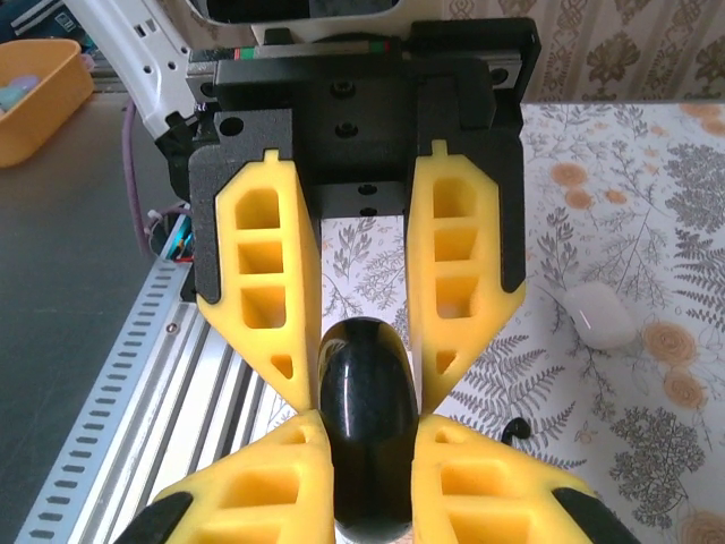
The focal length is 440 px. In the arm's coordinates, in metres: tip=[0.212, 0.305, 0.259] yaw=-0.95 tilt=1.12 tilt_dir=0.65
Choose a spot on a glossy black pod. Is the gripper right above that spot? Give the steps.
Glossy black pod: pixel (368, 408)
Going straight down, the gripper lands at: (371, 440)
Offset right in the picture ≈ 0.000 m
Offset up in the picture ≈ 0.001 m
Picture right, in the arm's axes = (cos(yaw), sin(yaw)) = (cos(-0.95), sin(-0.95)) = (0.582, -0.813)
Picture up, in the arm's axes = (-sin(yaw), cos(yaw)) = (0.813, 0.582)
Move = offset right × picture right + offset up × picture up = 0.000 × (0.582, -0.813) + 0.001 × (0.813, 0.582) = (0.001, 0.001) m
New position = tip + move = (0.212, 0.305) + (0.001, 0.001) = (0.213, 0.306) m
Distance to move = √(0.001² + 0.001²) = 0.001 m
Lined up (within 0.02 m)? 0.001 < 0.02, so yes
